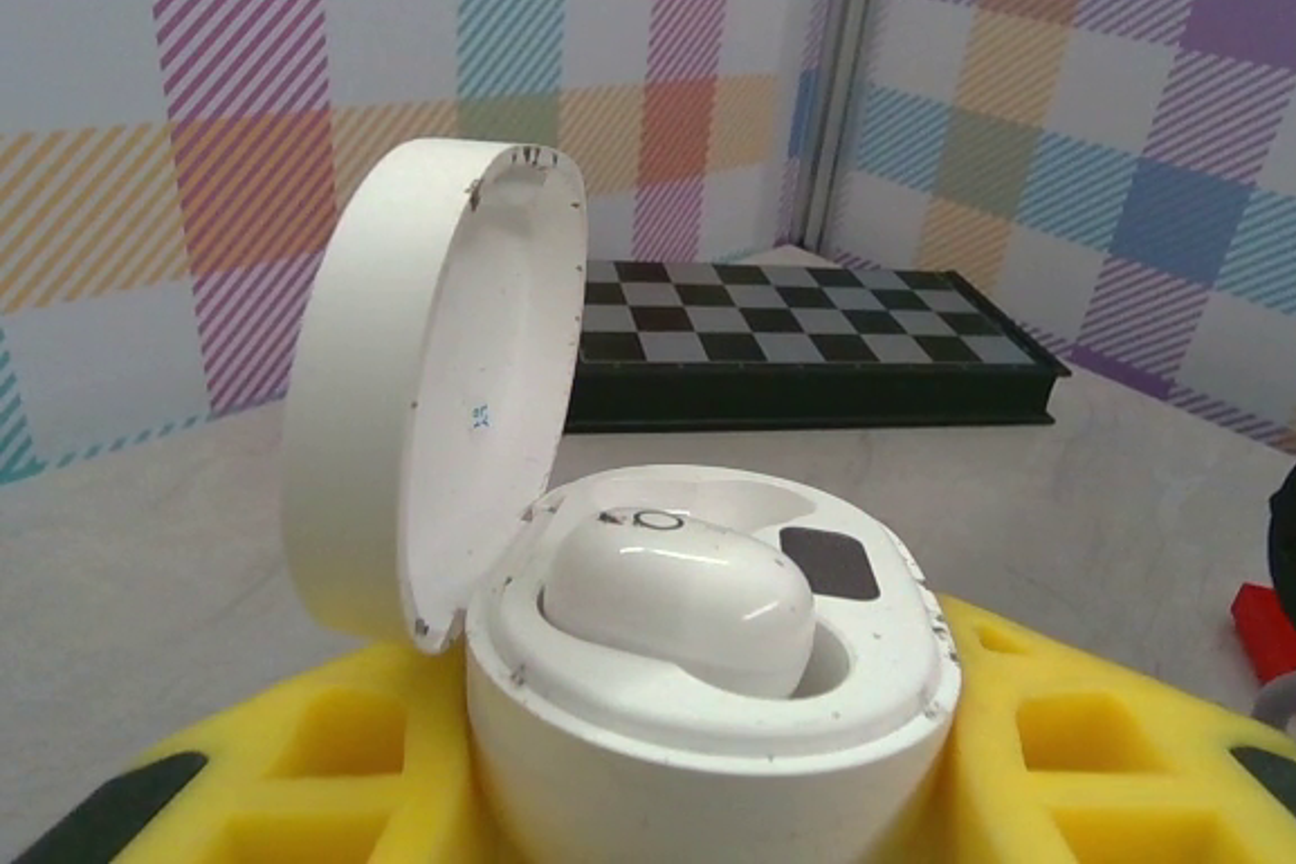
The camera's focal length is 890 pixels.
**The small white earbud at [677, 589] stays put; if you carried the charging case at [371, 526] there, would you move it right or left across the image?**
Right

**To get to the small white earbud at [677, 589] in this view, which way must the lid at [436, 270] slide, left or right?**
Right

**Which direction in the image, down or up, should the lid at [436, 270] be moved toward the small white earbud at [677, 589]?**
Down

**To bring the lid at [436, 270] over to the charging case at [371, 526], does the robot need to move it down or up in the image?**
Down

